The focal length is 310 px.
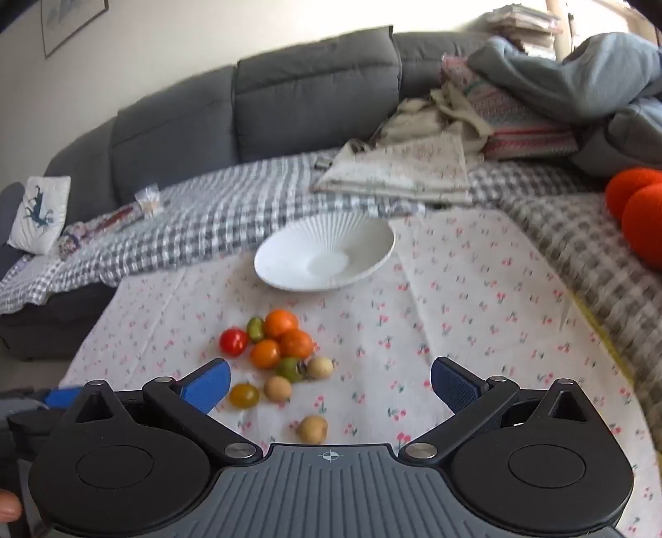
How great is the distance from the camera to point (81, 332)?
698 millimetres

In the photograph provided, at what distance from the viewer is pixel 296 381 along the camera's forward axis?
317 mm

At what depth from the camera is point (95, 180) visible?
3.261ft

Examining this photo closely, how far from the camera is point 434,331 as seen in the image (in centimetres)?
34.0

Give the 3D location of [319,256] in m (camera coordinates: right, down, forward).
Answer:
(-0.021, -0.050, 0.507)

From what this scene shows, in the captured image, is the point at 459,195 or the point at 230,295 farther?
the point at 459,195

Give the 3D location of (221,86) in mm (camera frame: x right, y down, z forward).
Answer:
(-414, -743, 923)

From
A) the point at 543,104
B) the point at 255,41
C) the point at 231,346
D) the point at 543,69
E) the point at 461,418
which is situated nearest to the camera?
the point at 461,418

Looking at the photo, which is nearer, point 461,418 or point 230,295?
point 461,418

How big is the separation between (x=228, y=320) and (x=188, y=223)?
0.301 metres

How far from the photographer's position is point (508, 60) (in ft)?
1.582

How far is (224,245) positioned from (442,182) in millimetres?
437

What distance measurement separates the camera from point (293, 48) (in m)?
0.872

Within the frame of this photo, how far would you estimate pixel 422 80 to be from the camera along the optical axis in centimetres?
83.8

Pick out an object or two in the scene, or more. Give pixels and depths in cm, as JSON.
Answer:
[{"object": "tan fruit", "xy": [313, 428], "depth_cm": 25.6}, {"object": "empty white ribbed bowl", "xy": [327, 257], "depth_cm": 50.3}]

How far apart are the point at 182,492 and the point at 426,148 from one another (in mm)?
727

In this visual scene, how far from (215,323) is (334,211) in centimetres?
29.1

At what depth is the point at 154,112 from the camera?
3.089 ft
